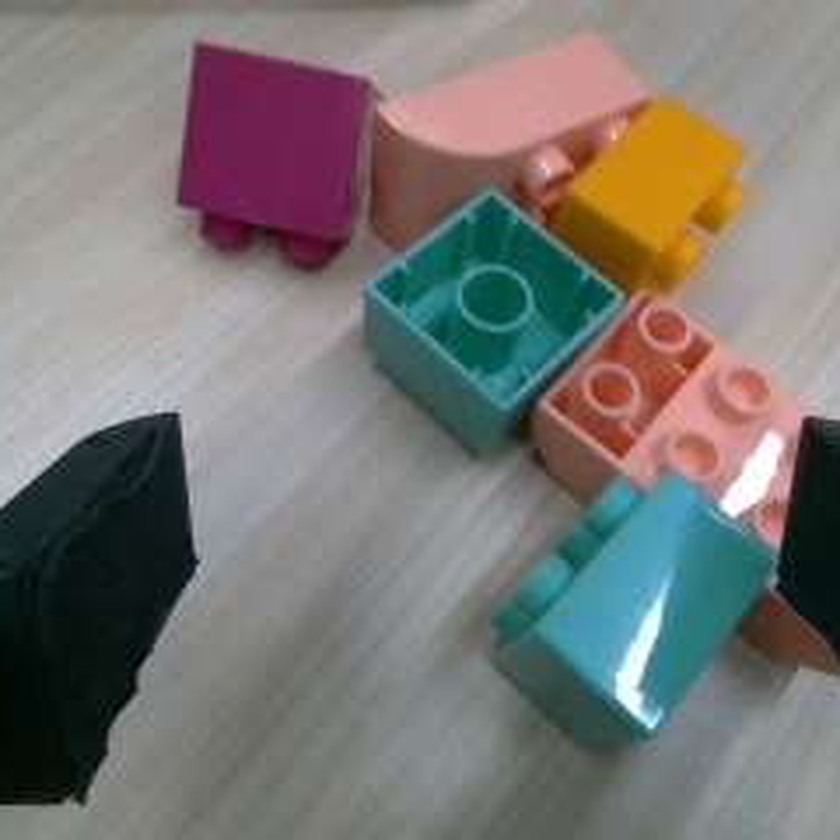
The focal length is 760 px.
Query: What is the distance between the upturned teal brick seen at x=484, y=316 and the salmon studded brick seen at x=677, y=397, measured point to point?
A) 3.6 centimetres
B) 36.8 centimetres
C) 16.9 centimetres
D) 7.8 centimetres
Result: A) 3.6 centimetres
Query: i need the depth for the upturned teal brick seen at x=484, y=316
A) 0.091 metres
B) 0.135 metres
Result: B) 0.135 metres
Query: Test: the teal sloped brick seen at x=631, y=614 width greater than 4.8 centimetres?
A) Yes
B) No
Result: B) No
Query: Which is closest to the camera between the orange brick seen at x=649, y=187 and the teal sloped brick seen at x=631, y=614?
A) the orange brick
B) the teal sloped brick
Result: B) the teal sloped brick
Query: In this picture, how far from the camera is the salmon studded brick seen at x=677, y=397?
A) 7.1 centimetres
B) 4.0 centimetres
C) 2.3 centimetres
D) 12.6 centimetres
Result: D) 12.6 centimetres
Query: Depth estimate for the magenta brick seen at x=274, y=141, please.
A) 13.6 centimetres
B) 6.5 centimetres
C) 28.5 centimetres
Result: A) 13.6 centimetres
